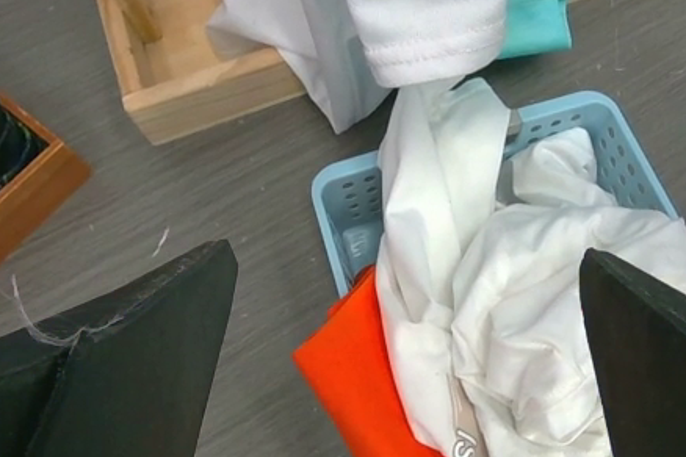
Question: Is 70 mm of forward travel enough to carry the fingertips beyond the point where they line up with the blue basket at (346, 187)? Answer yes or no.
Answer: No.

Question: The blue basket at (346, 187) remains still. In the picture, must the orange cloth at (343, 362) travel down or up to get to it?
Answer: Up.

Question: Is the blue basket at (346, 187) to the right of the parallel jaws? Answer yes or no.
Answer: No.

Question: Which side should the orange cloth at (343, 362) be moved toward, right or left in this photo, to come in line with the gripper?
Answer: Right.

